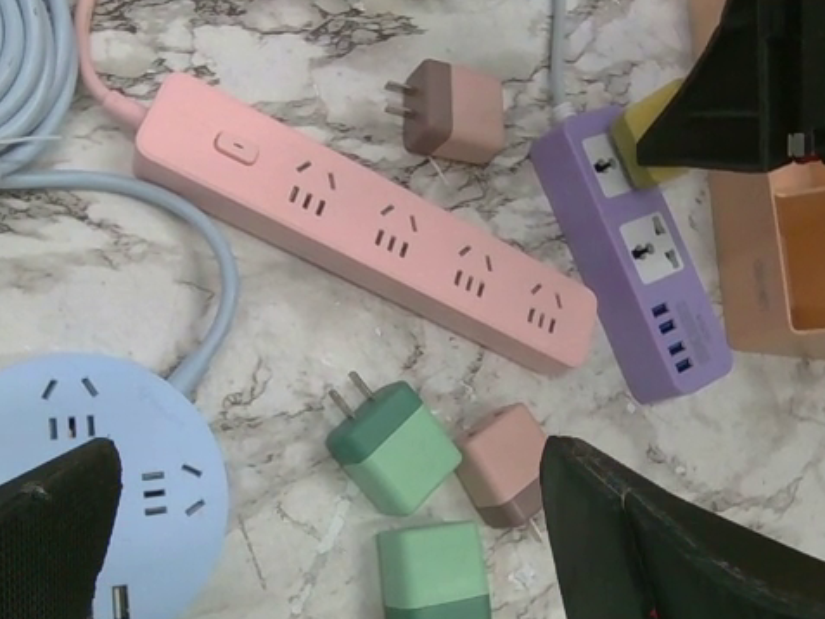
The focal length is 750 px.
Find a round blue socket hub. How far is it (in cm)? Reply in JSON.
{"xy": [66, 398], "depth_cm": 26.8}
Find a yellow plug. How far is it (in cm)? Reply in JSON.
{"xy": [647, 177], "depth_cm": 39.3}
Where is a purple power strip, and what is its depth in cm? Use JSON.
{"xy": [658, 315], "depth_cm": 39.1}
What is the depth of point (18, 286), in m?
0.296
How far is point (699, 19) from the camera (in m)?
0.487
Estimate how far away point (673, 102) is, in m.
0.345
